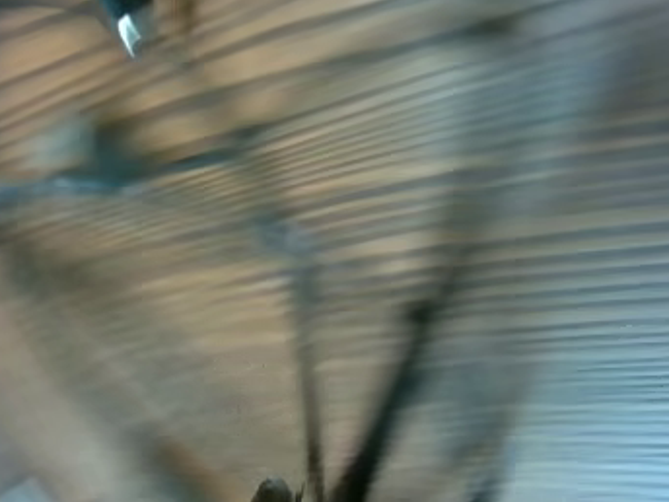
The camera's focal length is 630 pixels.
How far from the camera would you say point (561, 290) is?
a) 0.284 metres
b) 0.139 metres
b
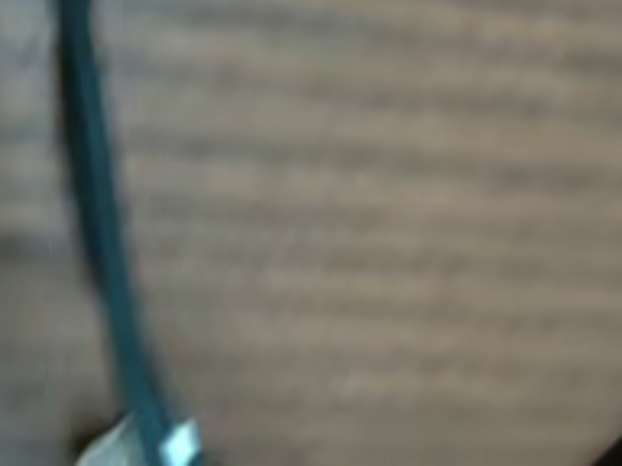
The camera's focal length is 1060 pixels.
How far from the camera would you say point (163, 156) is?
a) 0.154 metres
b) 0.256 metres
a
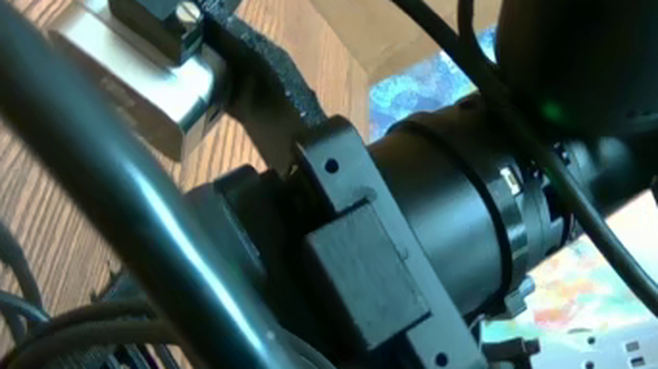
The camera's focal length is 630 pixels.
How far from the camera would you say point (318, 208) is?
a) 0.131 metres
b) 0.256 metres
a
